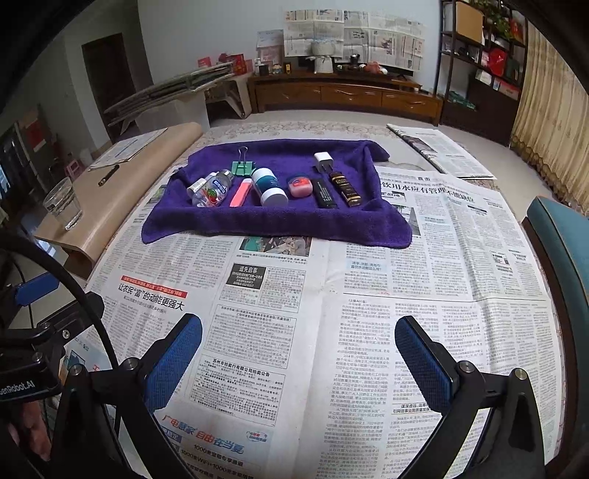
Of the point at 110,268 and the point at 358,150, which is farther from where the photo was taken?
the point at 358,150

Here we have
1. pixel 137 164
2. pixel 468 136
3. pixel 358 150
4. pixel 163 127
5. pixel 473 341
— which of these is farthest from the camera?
pixel 468 136

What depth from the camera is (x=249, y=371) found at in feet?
0.618

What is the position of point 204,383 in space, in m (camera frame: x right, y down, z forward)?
(-0.092, 0.128, 0.180)

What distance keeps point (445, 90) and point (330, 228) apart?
2.608 m

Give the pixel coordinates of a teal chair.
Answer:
[563,243]

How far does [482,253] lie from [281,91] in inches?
83.76

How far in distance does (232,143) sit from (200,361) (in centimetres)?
39.8

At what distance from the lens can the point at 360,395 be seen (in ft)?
0.551

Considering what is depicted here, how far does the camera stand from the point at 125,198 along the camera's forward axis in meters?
0.352

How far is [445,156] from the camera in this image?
0.420m

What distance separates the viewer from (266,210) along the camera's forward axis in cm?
26.9

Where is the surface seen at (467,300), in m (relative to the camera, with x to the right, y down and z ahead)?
(0.202, 0.058, 0.212)

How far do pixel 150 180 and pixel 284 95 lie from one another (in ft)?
6.101

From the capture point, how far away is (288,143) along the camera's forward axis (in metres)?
0.398

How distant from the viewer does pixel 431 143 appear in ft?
1.519

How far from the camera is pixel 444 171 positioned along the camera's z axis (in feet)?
1.214

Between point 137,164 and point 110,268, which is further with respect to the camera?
point 137,164
